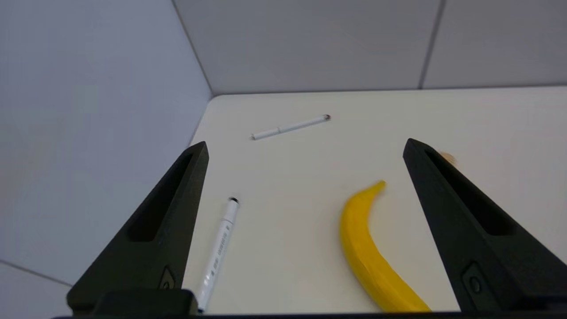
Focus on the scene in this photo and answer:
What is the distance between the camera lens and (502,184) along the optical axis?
0.38 metres

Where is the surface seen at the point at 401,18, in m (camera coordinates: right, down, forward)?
(0.172, -0.220, 0.430)

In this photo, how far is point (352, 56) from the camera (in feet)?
1.61

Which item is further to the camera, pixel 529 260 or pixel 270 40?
pixel 270 40

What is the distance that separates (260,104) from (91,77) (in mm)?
292

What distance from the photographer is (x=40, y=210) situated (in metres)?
0.28

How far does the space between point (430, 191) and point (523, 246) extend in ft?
0.12

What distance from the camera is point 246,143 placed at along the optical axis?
499 mm

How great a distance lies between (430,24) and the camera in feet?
1.41

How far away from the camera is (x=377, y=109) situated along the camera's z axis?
1.666 feet

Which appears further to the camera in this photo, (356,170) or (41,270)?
(356,170)

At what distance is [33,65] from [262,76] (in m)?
0.35

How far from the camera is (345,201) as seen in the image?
401mm

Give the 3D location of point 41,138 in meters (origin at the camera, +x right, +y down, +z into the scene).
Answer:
(-0.245, -0.025, 0.281)

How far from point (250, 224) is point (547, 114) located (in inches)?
19.38

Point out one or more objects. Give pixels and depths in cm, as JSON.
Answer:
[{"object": "marker", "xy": [219, 250], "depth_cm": 38.3}]

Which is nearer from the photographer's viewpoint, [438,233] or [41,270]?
[438,233]

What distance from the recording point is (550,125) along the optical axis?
1.423ft
